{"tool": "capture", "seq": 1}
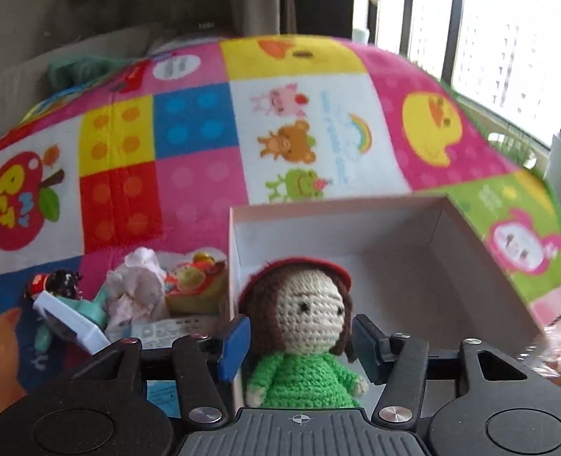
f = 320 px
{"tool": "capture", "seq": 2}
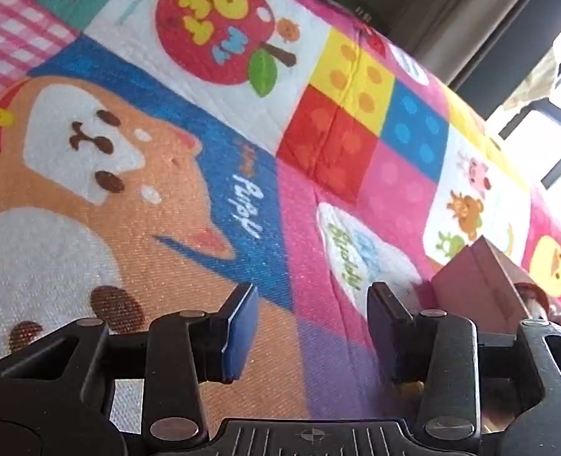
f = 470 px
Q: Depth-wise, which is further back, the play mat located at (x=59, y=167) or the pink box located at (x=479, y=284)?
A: the pink box
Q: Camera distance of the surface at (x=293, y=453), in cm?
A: around 6.1 cm
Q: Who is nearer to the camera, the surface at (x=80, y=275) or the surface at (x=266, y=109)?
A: the surface at (x=80, y=275)
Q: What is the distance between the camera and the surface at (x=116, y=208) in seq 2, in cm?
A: around 21.2 cm
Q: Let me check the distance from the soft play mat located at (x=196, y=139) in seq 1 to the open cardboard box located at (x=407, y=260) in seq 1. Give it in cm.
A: around 26.7 cm
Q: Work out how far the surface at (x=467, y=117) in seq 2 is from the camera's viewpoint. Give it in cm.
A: around 60.4 cm
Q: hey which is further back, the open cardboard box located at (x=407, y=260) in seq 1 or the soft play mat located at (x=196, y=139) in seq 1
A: the soft play mat
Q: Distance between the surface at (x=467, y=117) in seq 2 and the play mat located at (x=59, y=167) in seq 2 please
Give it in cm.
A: around 55.9 cm
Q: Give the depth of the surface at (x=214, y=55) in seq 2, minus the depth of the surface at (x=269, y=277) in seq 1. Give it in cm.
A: 19.4 cm
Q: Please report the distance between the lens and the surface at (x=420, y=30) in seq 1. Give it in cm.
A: around 233.4 cm
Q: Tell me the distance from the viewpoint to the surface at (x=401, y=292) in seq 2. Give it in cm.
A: around 36.9 cm
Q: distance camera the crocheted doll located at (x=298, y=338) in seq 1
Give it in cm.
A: around 17.9 cm
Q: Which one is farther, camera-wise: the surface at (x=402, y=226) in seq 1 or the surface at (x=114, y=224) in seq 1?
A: the surface at (x=114, y=224) in seq 1
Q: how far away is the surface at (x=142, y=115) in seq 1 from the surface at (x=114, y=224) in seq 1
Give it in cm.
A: around 13.7 cm
